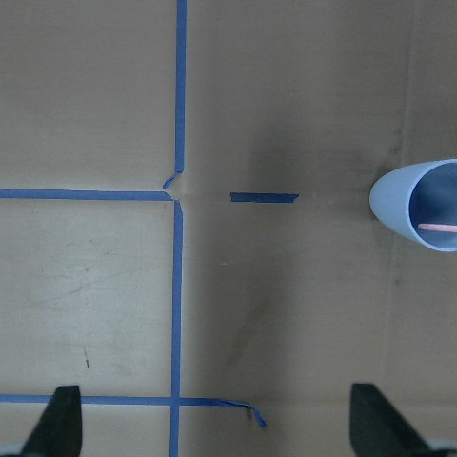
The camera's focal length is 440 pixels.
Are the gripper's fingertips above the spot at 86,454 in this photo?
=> yes
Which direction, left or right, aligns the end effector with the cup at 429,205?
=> right
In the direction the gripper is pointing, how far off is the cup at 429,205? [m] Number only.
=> 0.307
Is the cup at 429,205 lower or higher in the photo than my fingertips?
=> higher
